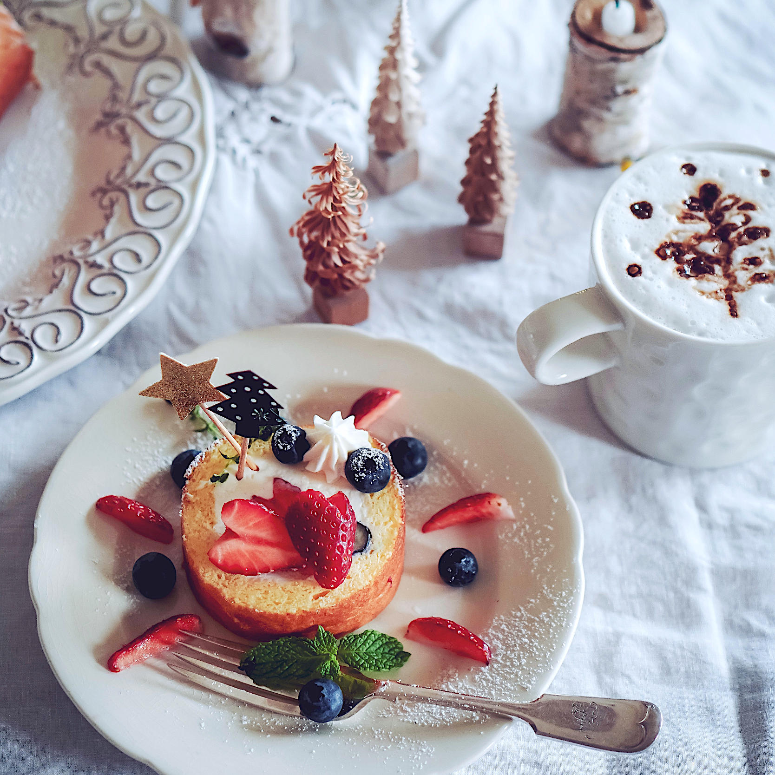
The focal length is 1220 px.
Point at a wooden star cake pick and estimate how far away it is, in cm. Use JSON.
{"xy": [193, 396], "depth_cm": 43.1}
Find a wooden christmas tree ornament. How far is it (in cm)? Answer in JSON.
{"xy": [336, 242], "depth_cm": 49.0}
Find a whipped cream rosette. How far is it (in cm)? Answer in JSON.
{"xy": [333, 444], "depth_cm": 44.6}
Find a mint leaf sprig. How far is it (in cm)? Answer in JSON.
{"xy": [325, 661], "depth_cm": 41.6}
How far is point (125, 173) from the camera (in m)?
0.544
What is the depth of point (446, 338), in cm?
53.3
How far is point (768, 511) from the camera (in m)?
0.483
